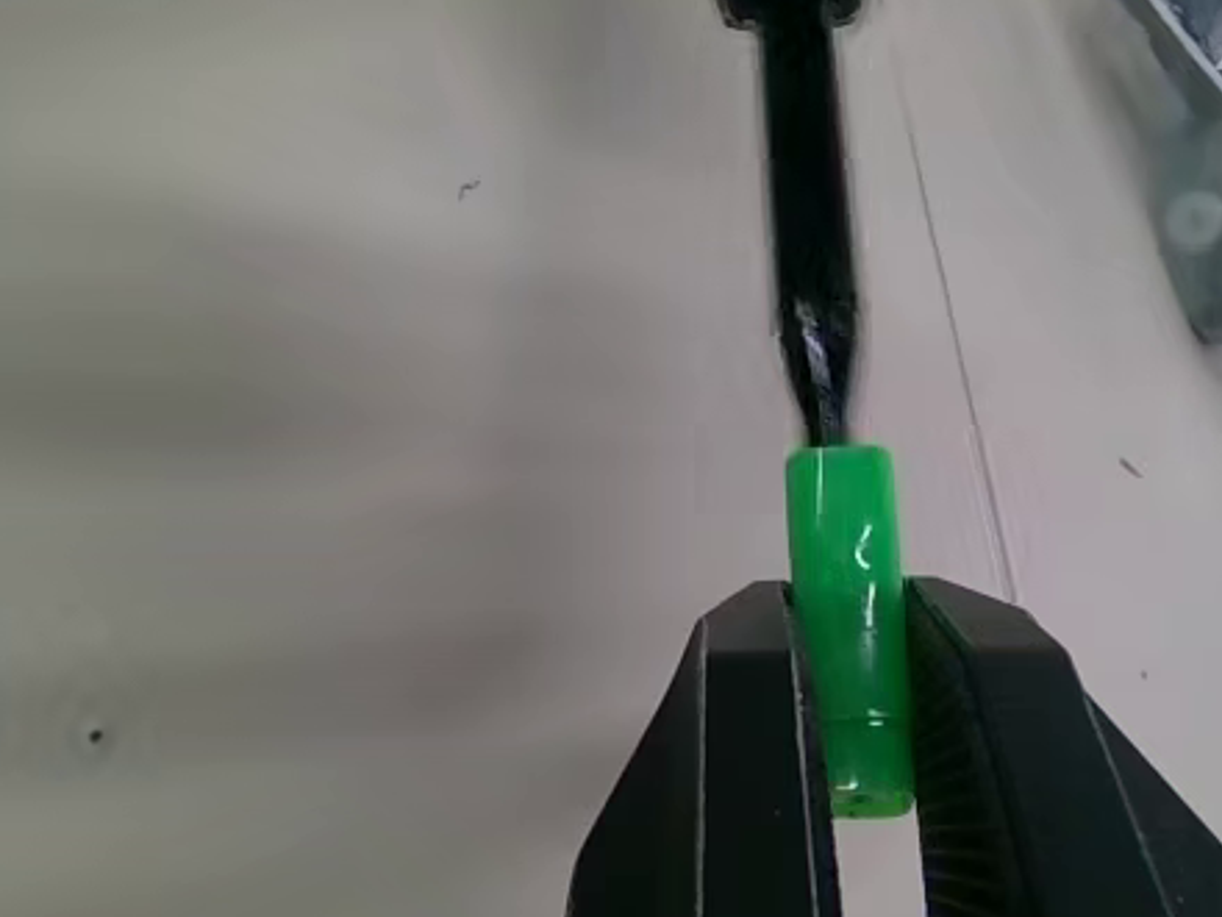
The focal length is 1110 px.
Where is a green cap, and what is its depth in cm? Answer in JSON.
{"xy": [854, 621], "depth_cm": 9.6}
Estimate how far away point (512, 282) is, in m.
0.203
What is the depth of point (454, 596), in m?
0.180
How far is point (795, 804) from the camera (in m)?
0.066
